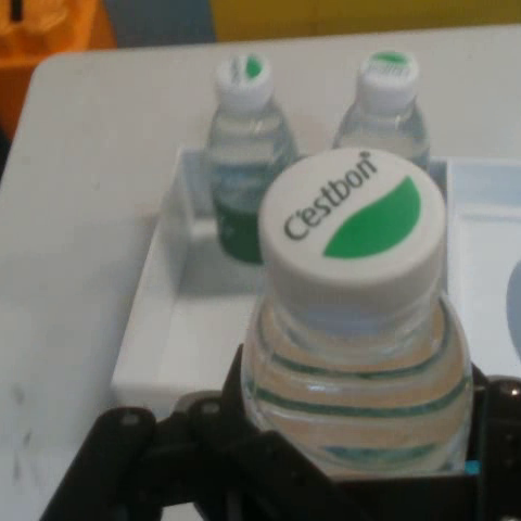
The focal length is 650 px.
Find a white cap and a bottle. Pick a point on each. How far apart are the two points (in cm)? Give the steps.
White cap: at (244, 76), depth ≈ 36.5 cm
Bottle: at (251, 145), depth ≈ 39.2 cm
Difference across the image ≈ 3.4 cm
Depth difference = 39.2 - 36.5 = 2.7 cm
Distance = sqrt(difference across the image^2 + depth difference^2) = sqrt(3.4^2 + 2.7^2) = 4.3 cm
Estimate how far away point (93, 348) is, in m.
0.49
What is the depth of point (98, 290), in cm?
52.1
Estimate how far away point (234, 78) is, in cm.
36.5
